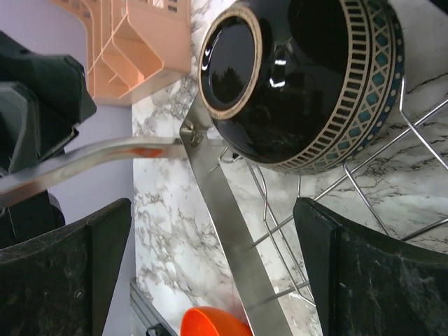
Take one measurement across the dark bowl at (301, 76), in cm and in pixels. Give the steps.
True size ≈ 9.7 cm
Edge pixels: (199, 87), (399, 87)
Size in pixels = 399 - 199 = 200 px
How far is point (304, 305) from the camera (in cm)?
23.6
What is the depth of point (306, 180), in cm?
23.2
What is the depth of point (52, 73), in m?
0.19
